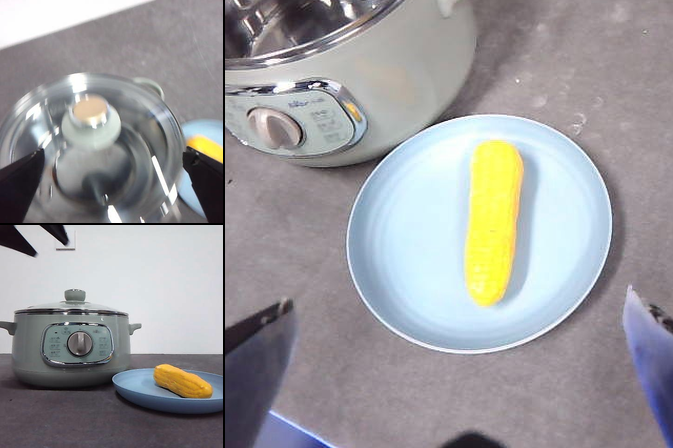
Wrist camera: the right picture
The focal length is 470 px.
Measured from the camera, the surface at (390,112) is 14.7 in away.
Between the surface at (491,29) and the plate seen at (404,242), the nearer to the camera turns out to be the plate seen at (404,242).
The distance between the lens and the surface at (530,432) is 11.8 in.
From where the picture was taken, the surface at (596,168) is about 14.9 in away.
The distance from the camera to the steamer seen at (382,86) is 13.9 in.
